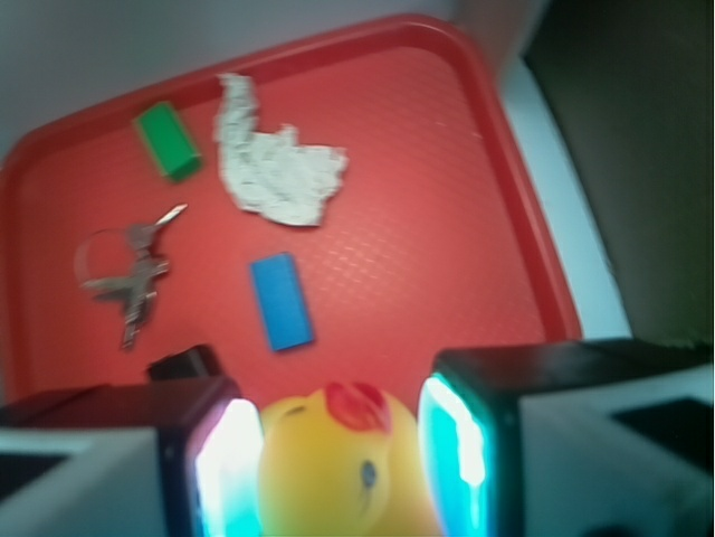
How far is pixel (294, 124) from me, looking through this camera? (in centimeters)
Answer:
27.7
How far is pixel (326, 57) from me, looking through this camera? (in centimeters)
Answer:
27.7
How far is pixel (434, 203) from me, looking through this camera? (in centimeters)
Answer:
26.1
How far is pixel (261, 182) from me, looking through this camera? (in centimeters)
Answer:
25.7
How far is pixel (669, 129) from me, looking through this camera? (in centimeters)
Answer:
17.6
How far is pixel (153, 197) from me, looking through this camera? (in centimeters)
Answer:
27.8
